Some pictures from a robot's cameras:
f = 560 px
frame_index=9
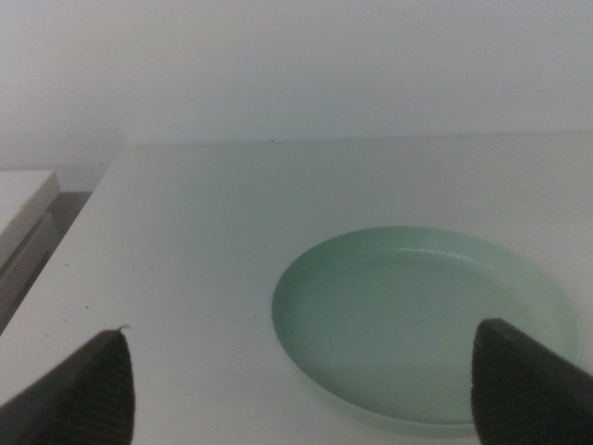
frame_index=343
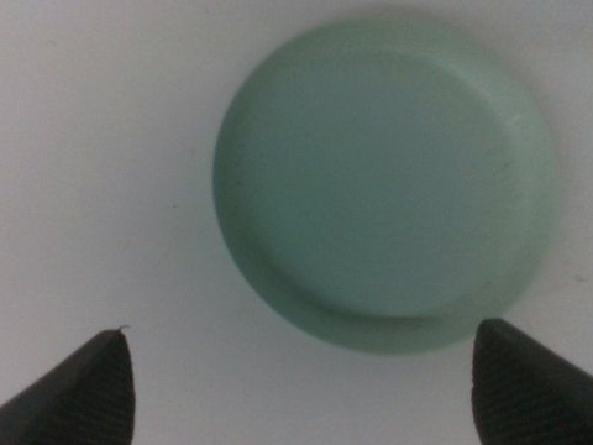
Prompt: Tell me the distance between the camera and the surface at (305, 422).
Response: 30.2 cm from the camera.

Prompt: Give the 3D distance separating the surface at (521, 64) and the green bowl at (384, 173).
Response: My estimate is 11.3 cm.

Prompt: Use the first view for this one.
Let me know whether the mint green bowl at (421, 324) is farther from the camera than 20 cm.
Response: Yes

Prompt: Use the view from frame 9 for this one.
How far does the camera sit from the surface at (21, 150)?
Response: It's about 63.1 cm away.

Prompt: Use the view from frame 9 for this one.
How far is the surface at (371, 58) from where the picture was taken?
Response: Looks like 58.4 cm.

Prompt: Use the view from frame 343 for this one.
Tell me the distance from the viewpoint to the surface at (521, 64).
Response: 35.0 cm.

